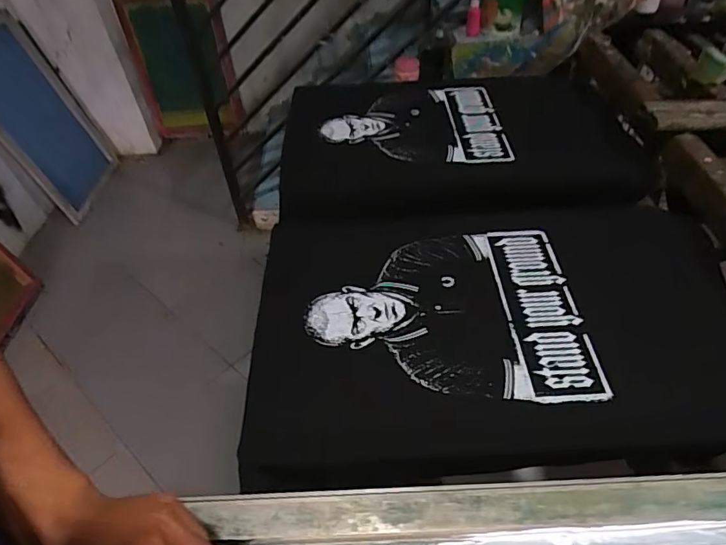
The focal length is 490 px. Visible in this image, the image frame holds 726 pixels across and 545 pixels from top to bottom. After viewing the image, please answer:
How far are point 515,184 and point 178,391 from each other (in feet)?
4.92

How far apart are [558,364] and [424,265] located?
0.23m

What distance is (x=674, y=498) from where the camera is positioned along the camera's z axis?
432 millimetres

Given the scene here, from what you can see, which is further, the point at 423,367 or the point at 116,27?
the point at 116,27

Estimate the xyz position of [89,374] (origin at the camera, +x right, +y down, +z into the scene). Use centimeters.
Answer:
(-105.8, 39.8, 191.4)

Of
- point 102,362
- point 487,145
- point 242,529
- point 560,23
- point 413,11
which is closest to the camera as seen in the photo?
point 242,529

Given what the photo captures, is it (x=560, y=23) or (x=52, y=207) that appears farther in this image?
(x=52, y=207)

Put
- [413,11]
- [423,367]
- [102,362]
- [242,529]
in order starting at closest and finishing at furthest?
[242,529] → [423,367] → [102,362] → [413,11]

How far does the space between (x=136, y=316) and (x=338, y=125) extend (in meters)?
1.34

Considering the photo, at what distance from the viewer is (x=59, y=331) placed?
2011mm

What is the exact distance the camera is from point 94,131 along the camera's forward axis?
2.49 metres

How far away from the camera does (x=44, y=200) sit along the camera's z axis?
86.06 inches

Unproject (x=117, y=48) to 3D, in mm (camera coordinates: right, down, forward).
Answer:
(-1096, -997, 2308)

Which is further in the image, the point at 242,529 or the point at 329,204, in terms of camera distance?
the point at 329,204

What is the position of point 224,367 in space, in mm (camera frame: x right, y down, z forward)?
(-508, 355, 1810)

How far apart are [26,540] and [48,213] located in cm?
223.9

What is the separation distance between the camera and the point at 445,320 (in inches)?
25.05

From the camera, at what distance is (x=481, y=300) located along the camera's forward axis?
65.0 cm

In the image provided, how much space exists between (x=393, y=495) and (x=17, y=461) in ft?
0.99

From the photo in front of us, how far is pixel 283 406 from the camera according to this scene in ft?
1.84

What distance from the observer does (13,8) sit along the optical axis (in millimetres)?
2035

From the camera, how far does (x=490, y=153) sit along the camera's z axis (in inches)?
35.70

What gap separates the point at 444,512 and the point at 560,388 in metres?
0.21
